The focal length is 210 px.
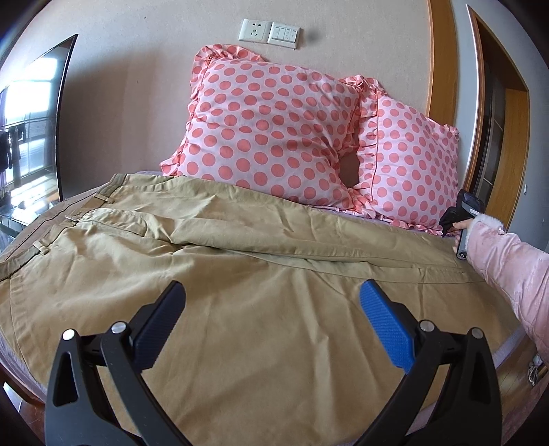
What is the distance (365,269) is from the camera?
0.881 ft

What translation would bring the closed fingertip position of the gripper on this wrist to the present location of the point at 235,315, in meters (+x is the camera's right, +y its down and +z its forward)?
(-0.034, 0.046, 0.042)

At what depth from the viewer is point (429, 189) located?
0.456m

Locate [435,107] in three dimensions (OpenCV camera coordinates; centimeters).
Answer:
(60.9, -44.0, 52.7)

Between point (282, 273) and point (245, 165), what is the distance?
262 millimetres

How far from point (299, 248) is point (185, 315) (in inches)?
6.20

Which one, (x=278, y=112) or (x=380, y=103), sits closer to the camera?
(x=278, y=112)

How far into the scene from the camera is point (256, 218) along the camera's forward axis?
370 mm

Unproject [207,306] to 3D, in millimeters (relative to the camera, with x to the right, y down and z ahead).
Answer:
(-60, 74, 173)

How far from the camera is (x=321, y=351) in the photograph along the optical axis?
0.492ft

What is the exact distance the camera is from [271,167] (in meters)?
0.432

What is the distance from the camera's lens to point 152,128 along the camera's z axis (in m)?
0.534

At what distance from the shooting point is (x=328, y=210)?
0.483 meters

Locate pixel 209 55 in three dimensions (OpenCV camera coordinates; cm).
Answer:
(-18.8, -48.7, 44.4)

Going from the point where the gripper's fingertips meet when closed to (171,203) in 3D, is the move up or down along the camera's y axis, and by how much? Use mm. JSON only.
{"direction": "up", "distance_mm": 72}

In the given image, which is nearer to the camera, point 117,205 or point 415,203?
point 117,205

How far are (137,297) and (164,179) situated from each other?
0.314m

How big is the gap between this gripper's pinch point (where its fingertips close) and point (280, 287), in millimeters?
95

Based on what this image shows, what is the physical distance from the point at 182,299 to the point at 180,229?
0.539 feet

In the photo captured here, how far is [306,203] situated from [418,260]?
10.72 inches

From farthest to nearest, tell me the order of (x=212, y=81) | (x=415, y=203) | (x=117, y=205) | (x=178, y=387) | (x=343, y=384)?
(x=415, y=203) > (x=212, y=81) > (x=117, y=205) > (x=343, y=384) > (x=178, y=387)

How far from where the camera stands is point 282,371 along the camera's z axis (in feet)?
0.427

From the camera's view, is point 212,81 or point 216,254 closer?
point 216,254

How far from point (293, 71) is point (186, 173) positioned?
37.2 cm

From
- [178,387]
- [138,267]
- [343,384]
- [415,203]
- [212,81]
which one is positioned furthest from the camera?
[415,203]

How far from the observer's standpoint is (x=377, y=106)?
0.500m

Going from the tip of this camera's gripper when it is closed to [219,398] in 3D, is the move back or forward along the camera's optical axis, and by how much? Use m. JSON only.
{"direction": "back", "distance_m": 0.030}
